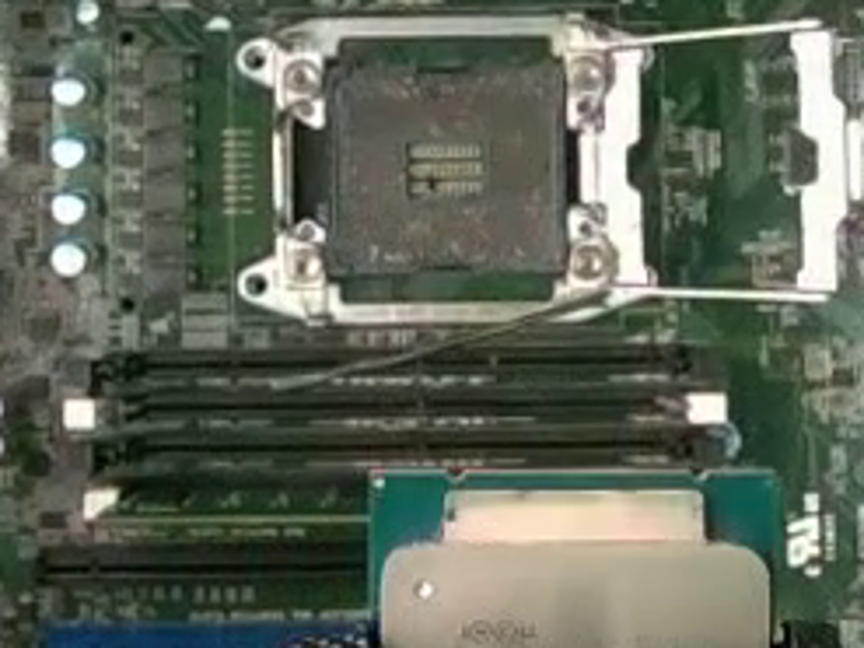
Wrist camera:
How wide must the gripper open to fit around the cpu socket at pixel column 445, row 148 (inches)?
It measures about 3.4 in.
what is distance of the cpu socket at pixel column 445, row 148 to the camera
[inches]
Its depth is about 13.5 in.
